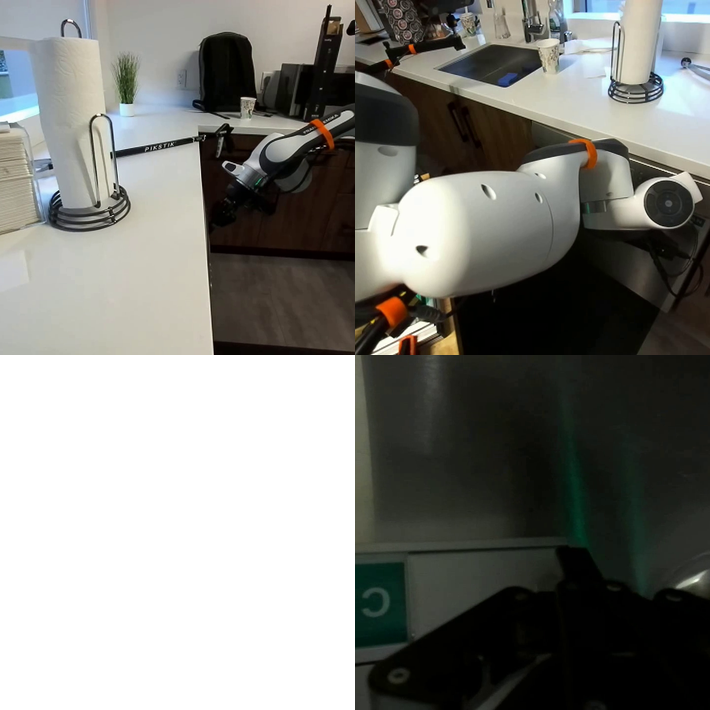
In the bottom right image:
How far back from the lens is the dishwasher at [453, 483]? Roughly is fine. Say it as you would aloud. one hundred ninety millimetres
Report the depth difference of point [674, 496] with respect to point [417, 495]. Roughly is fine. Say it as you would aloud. sixty-six millimetres
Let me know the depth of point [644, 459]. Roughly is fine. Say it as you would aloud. two hundred fifty-six millimetres
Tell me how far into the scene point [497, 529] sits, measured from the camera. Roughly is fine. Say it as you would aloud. one hundred eighty-three millimetres
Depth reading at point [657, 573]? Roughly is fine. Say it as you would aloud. two hundred three millimetres
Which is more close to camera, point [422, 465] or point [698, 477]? point [422, 465]
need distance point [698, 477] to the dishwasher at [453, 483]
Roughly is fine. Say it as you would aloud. one hundred seventy-four millimetres
